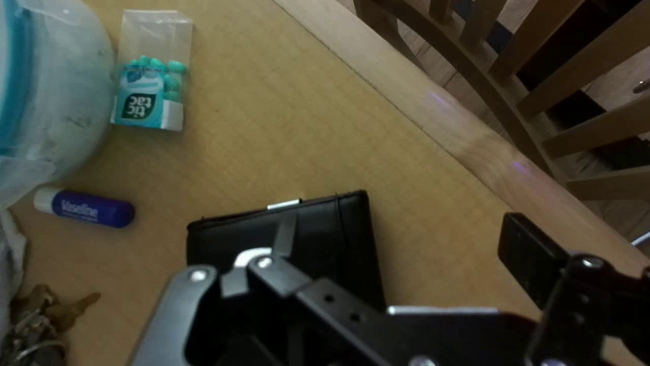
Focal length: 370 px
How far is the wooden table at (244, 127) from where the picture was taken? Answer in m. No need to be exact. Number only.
0.23
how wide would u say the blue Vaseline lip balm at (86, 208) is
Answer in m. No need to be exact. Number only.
0.02
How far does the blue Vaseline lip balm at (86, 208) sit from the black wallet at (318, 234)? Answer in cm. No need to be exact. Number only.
16
